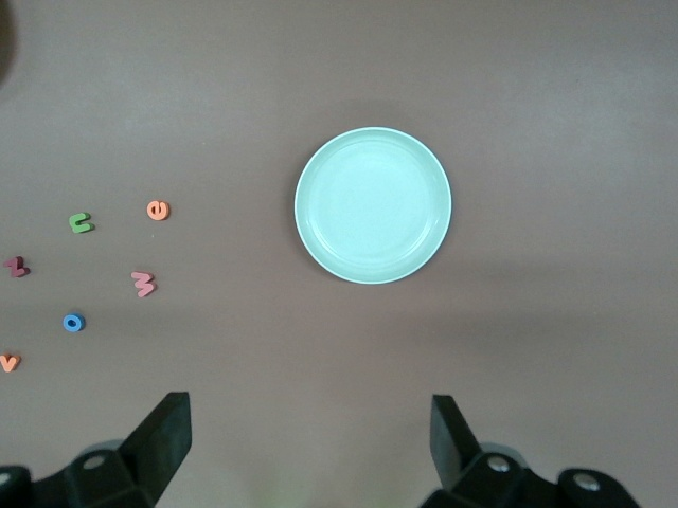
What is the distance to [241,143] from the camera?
52.2 centimetres

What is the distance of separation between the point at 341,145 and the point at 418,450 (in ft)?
1.515

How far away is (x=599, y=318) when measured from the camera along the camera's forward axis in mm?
578

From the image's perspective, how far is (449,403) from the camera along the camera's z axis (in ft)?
0.445

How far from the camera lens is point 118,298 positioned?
0.563 metres

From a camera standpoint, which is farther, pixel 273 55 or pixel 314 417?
pixel 314 417

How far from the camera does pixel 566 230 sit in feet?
1.809

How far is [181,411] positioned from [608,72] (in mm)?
609

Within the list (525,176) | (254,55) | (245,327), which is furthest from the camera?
(245,327)

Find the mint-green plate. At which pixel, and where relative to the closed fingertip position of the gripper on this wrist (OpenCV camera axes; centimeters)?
(373, 206), offset (5.2, -12.4, 37.3)

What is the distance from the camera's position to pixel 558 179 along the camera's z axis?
537mm

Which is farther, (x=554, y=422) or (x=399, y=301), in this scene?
(x=554, y=422)

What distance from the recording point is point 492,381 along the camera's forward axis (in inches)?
23.44

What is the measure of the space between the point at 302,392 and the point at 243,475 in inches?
6.74

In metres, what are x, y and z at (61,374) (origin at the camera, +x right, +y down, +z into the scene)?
(-0.404, 0.171, 0.586)

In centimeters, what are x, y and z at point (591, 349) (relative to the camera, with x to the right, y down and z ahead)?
(36.1, 13.6, 58.7)

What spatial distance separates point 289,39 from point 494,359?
0.509 metres

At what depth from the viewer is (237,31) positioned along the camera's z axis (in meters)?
0.494
